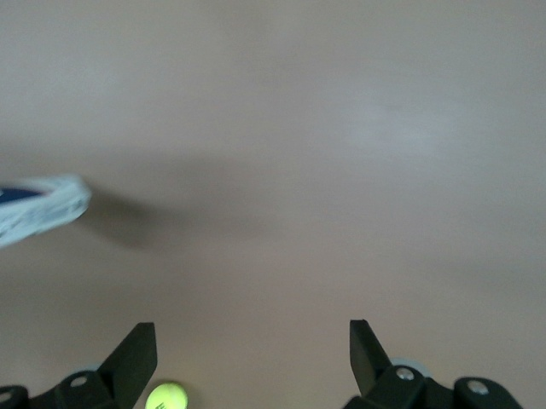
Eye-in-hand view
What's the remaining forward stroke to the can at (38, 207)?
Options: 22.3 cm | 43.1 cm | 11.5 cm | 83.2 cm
22.3 cm
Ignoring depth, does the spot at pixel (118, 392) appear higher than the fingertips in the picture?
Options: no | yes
no
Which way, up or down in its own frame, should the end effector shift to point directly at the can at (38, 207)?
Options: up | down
up
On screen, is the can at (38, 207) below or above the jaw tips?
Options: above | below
above
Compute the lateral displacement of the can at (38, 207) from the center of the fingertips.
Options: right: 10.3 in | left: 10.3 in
left: 10.3 in
